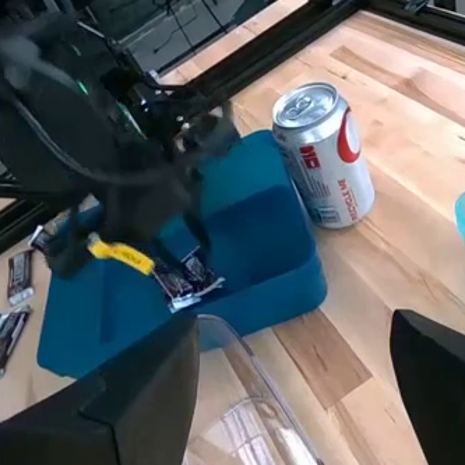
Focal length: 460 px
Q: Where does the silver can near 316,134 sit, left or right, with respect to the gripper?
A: From what I can see, right.
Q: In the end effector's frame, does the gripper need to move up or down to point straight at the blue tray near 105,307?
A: Move down.
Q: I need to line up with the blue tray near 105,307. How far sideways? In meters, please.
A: Estimate: 0.177 meters to the left.
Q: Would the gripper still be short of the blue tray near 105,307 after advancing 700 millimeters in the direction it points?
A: no
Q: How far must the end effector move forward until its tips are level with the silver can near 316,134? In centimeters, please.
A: Still 25.6 centimeters.
